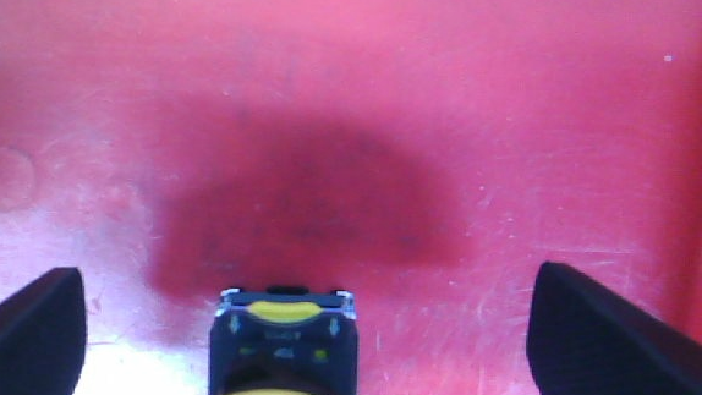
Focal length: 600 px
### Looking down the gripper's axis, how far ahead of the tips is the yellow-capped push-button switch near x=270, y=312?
Still 0.7cm.

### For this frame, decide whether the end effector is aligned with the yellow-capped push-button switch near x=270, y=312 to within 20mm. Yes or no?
Yes

